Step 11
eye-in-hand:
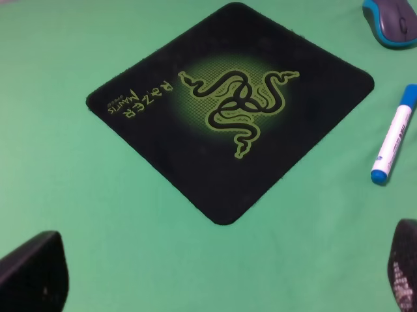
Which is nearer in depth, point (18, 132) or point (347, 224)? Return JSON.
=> {"answer": "point (347, 224)"}
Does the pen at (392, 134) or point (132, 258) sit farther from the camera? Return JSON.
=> {"answer": "pen at (392, 134)"}
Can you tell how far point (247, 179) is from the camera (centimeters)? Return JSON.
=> {"answer_cm": 41.6}
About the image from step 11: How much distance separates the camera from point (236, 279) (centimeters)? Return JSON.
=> {"answer_cm": 35.9}
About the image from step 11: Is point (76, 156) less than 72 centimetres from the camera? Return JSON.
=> {"answer": true}
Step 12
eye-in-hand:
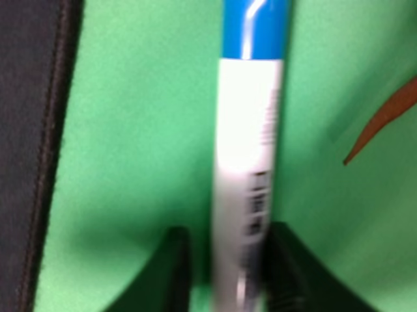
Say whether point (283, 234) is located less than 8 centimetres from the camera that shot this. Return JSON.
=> {"answer": false}
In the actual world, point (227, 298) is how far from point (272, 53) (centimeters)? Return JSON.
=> {"answer_cm": 6.7}
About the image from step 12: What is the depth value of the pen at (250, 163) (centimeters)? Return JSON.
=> {"answer_cm": 9.6}
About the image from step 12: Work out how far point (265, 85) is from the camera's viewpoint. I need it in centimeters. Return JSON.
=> {"answer_cm": 9.1}
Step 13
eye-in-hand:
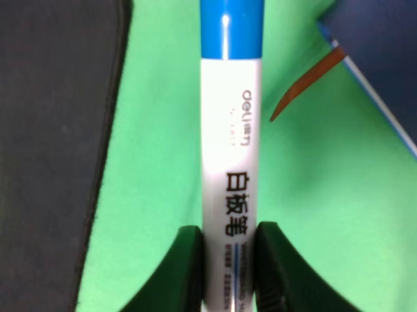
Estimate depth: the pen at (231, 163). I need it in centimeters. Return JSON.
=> {"answer_cm": 9.4}
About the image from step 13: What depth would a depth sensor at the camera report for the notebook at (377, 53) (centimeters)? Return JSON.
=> {"answer_cm": 18.5}
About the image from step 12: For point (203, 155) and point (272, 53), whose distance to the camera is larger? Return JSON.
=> {"answer": "point (203, 155)"}
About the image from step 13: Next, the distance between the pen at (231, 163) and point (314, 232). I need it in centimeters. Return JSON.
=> {"answer_cm": 14.6}
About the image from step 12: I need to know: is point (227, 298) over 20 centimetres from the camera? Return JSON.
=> {"answer": false}
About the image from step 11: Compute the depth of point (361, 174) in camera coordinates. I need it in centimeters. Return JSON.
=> {"answer_cm": 41.7}
